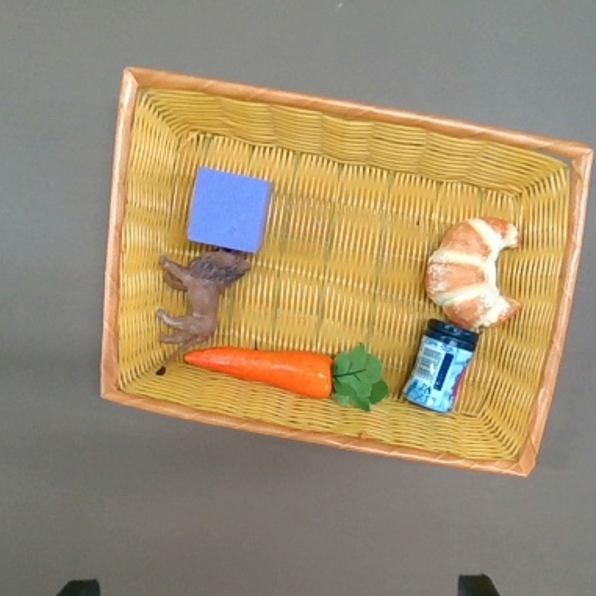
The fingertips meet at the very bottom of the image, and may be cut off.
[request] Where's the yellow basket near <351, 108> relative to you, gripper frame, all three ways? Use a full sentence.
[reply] Shift 3.7 cm to the right, 22.7 cm up and 34.9 cm forward.
